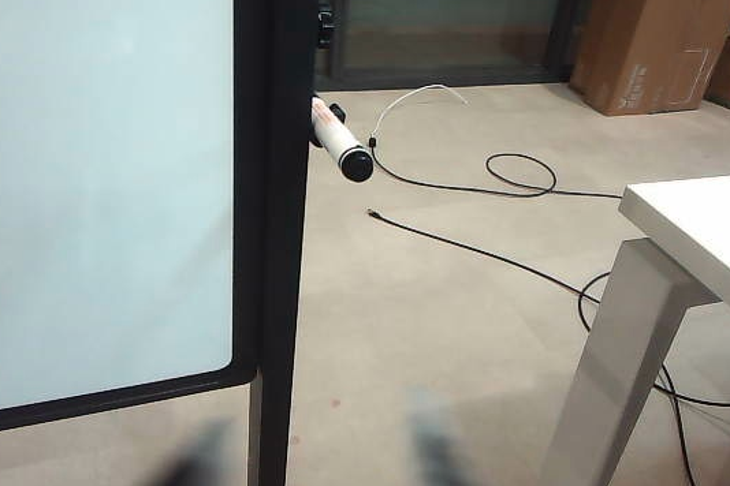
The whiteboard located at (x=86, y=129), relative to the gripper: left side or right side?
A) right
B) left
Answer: B
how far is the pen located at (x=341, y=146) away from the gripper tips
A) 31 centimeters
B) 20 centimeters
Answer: B
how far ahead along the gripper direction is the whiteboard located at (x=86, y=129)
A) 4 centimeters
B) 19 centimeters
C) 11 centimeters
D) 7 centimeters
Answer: B
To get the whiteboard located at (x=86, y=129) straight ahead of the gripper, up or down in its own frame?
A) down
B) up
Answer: A
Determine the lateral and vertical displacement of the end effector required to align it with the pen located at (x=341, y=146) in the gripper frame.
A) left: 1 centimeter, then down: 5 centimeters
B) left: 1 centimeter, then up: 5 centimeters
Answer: A
